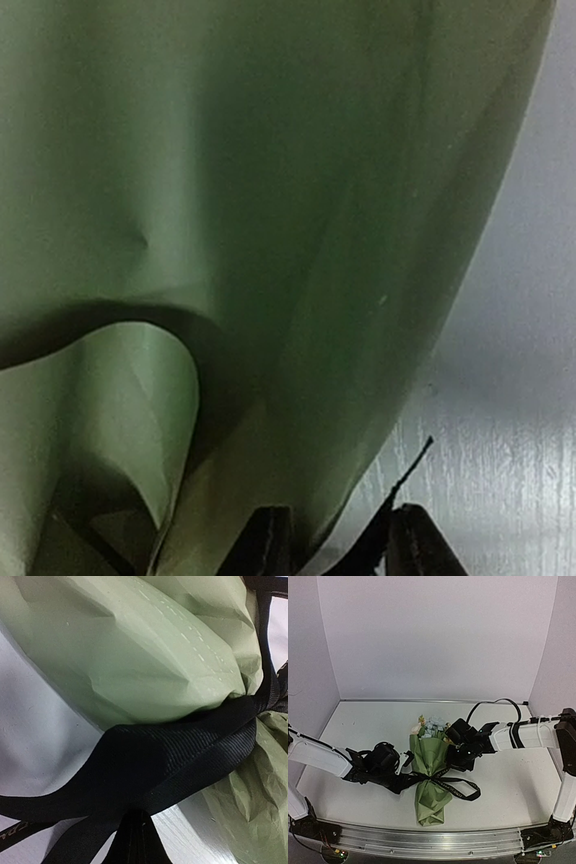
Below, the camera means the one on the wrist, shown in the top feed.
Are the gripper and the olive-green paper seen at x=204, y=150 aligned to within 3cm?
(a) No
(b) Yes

a

